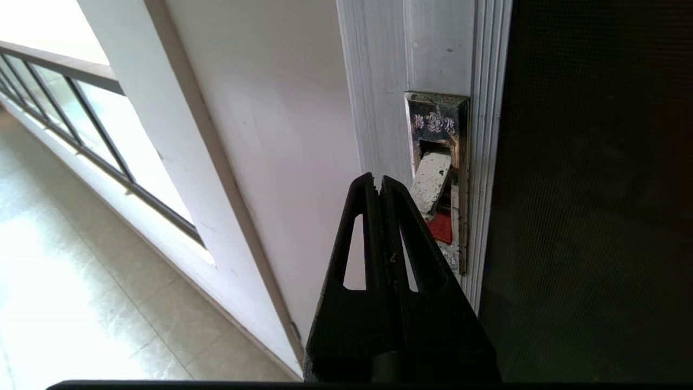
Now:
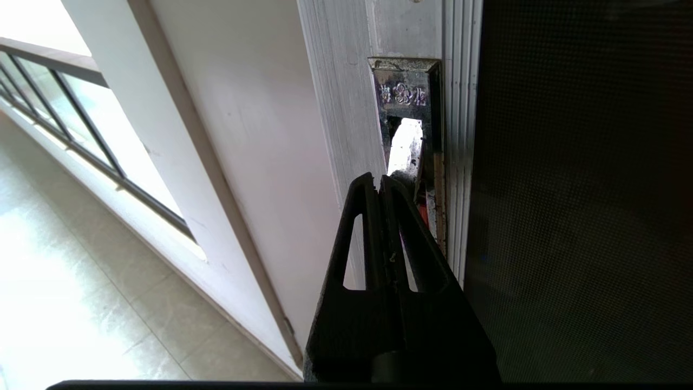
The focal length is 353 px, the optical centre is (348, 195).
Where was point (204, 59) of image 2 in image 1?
[222, 71]
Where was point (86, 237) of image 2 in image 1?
[94, 240]
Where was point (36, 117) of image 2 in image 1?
[47, 122]
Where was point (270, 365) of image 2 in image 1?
[276, 370]
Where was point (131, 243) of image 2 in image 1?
[138, 247]
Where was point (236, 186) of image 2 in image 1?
[248, 192]
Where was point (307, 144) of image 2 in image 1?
[321, 153]
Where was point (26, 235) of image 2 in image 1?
[35, 238]
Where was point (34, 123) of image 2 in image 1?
[45, 128]
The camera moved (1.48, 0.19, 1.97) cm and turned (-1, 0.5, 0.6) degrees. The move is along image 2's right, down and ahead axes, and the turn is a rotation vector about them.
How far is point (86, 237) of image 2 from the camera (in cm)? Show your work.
In image 1: (94, 240)
Lens distortion: small
With the camera's turn undone = (94, 240) rotated by (1, -0.5, -0.6) degrees = (90, 237)
Shift in x = 90 − 86 = 4 px, too small to triangulate
Estimated depth ≈ 253.2 cm
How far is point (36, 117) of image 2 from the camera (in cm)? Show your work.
In image 1: (47, 122)
Lens distortion: small
With the camera's turn undone = (47, 122) rotated by (1, -0.5, -0.6) degrees = (40, 118)
Shift in x = 40 − 36 = 4 px, too small to triangulate
Estimated depth ≈ 311.3 cm
